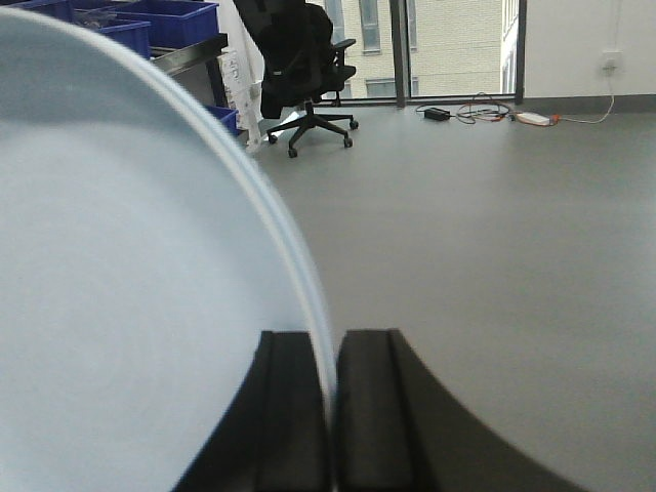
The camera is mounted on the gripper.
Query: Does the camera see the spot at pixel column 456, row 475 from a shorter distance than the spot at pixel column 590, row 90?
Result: Yep
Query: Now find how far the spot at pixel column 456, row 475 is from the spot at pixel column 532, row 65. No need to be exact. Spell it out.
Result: Three hundred fifty-five centimetres
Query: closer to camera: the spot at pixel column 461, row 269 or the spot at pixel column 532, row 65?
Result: The spot at pixel column 461, row 269
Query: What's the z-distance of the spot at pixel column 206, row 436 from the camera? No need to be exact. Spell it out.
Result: Fourteen centimetres
